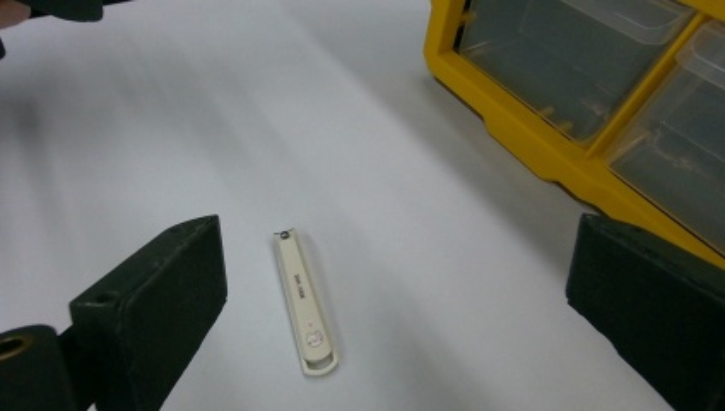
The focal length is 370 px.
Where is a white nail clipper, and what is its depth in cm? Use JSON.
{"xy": [318, 355], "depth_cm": 15.5}
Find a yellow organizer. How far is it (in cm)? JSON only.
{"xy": [565, 158], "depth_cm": 21.1}
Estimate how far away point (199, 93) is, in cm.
26.0
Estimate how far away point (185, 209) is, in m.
0.203
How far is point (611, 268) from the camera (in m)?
0.079
